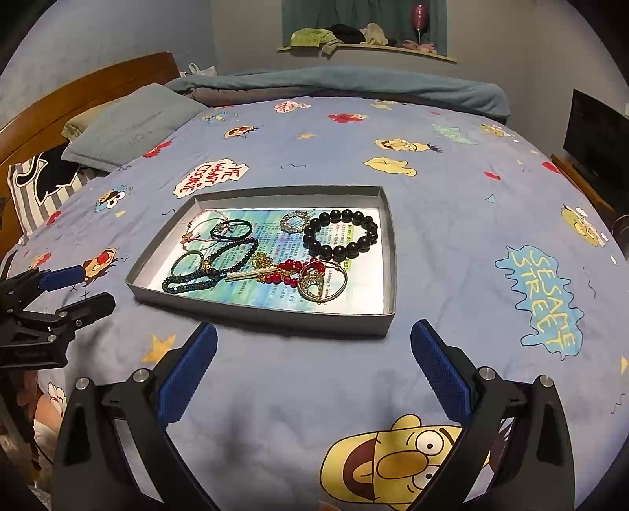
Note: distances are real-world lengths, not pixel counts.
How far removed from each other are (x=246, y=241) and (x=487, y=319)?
289 mm

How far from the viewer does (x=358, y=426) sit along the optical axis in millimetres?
145

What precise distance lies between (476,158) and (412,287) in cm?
43.8

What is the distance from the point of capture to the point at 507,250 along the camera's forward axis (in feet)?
0.776

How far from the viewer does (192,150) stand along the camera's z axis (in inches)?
23.60

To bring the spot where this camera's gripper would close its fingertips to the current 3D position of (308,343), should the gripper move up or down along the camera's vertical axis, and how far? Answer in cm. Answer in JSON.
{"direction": "down", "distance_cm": 3.5}

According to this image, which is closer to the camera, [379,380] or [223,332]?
[379,380]

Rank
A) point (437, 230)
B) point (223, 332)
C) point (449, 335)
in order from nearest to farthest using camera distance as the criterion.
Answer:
point (449, 335)
point (223, 332)
point (437, 230)

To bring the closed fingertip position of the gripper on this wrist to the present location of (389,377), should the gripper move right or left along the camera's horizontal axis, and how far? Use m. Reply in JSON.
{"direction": "right", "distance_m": 0.059}

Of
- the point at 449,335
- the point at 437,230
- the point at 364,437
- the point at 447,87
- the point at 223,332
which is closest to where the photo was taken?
the point at 364,437

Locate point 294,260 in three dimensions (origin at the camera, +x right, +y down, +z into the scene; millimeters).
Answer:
(-18, 4, 267)

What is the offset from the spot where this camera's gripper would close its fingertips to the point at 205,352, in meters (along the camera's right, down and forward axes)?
(-0.049, 0.006, -0.033)

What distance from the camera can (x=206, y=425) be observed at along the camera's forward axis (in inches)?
6.02

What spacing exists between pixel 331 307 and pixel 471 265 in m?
0.167

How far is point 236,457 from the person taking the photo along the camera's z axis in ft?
0.446

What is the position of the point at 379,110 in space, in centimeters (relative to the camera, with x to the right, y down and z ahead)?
(25.0, -53.9, 74.3)

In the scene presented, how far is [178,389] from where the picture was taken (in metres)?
0.068

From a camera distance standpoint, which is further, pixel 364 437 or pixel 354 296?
pixel 354 296

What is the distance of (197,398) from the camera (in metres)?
0.168

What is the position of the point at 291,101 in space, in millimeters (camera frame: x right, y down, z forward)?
(-81, -658, 867)

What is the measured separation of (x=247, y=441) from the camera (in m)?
0.144

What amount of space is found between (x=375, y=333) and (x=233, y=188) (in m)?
0.346

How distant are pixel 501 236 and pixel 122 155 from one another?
1035 millimetres

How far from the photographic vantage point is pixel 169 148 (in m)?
0.636

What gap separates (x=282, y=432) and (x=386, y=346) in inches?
4.26

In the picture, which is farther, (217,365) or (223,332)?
(223,332)

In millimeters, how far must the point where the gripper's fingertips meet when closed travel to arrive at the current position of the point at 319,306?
92
